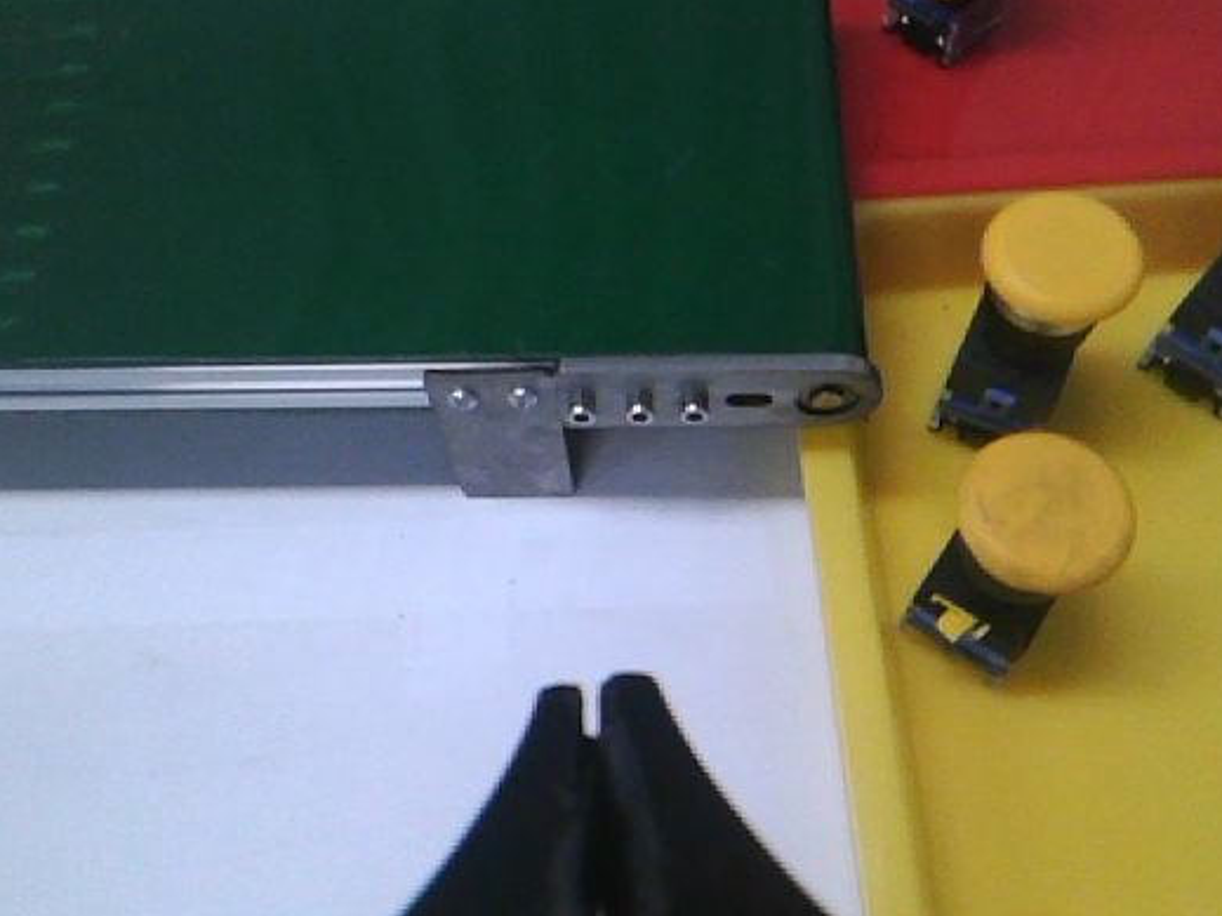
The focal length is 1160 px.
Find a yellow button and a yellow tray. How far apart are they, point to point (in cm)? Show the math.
Yellow button: pixel (1044, 507), depth ≈ 25.8 cm
Yellow tray: pixel (1105, 837), depth ≈ 29.7 cm
Gap across the image ≈ 9.1 cm
Depth gap = 29.7 - 25.8 = 3.9 cm
Total distance = sqrt(gap across the image^2 + depth gap^2) = sqrt(9.1^2 + 3.9^2) = 9.9 cm
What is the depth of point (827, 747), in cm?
31.3
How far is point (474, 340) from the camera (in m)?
0.293
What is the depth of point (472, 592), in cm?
33.9
